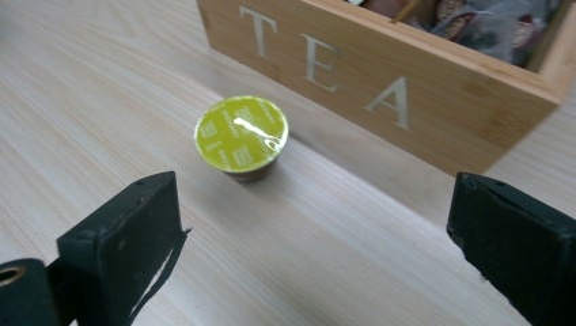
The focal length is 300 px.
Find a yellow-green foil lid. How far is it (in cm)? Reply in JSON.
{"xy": [241, 132], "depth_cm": 16.5}
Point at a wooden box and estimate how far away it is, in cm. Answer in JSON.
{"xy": [447, 101], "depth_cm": 15.1}
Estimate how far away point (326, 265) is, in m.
0.16
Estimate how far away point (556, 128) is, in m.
0.20
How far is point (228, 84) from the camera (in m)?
0.24
